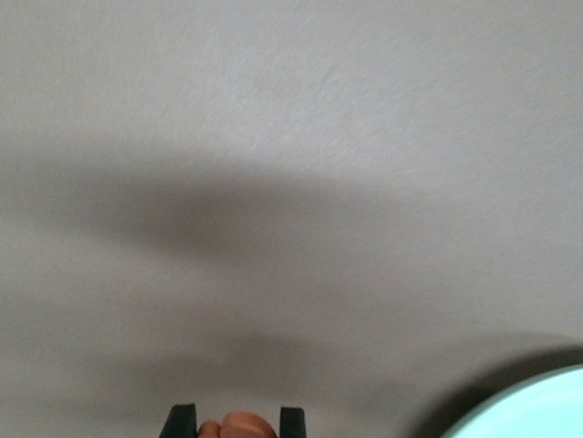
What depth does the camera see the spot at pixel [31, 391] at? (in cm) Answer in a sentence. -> The photo places the spot at pixel [31, 391] at a depth of 22.6 cm.
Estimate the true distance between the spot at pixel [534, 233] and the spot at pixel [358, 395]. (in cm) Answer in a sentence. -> The distance of the spot at pixel [534, 233] from the spot at pixel [358, 395] is about 10.7 cm.
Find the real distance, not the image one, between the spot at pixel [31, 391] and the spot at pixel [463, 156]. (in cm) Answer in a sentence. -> The direct distance between the spot at pixel [31, 391] and the spot at pixel [463, 156] works out to 21.9 cm.
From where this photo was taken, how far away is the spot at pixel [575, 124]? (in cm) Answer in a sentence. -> The spot at pixel [575, 124] sits 22.5 cm from the camera.
